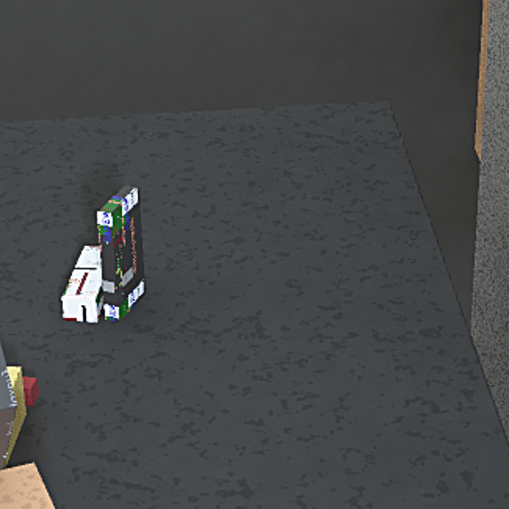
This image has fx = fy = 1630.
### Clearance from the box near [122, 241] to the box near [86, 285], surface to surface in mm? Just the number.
5

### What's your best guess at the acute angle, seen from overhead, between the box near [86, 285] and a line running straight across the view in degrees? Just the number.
83

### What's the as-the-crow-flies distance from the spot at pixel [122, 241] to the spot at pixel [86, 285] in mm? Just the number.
44

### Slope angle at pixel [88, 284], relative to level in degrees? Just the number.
0

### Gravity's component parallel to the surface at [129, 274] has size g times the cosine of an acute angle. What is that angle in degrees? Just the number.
0

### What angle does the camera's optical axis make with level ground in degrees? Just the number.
29

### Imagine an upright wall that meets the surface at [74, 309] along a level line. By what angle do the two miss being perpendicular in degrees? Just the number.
90

